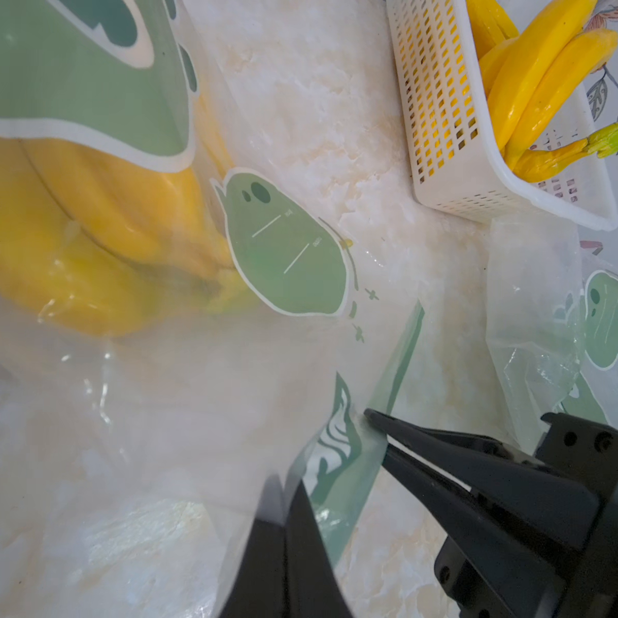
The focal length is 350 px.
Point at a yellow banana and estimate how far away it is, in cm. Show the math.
Pixel: (559, 22)
Endpoints: (510, 50), (545, 72)
Apparent size = √((545 - 510)² + (72 - 50)²) = 41 px
Physical size ≈ 3.6 cm
Depth = focal length · physical size / apparent size = 350 · 3.6 / 41 = 30.7 cm
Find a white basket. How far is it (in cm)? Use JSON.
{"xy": [466, 183], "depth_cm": 31.7}
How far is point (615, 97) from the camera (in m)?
0.523
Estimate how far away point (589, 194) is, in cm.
40.7
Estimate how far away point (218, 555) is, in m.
0.207
